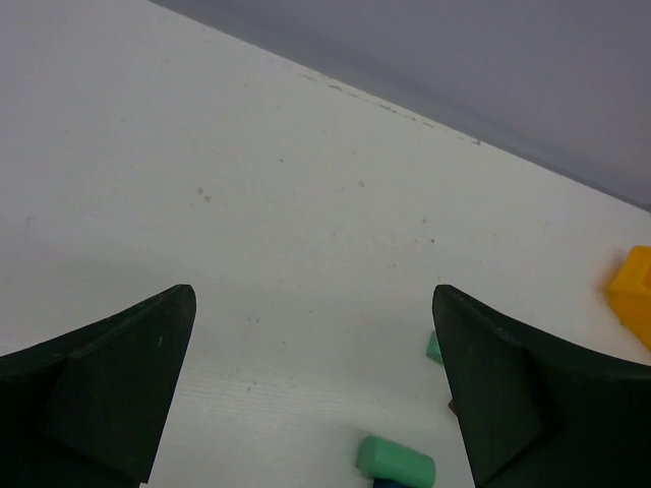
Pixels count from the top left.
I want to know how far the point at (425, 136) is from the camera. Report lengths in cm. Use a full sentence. In this image, the depth of the point at (425, 136) is roughly 55.1 cm.
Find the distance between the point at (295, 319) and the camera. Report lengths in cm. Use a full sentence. Looking through the camera, the point at (295, 319) is about 36.3 cm away.
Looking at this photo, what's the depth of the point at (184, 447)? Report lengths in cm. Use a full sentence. The distance between the lens and the point at (184, 447) is 28.6 cm.
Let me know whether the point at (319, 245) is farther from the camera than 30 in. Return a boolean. false
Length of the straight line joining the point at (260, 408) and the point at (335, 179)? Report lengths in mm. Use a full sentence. The segment joining the point at (260, 408) and the point at (335, 179) has a length of 255 mm.
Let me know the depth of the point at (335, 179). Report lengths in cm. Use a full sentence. In this image, the depth of the point at (335, 179) is roughly 45.4 cm.
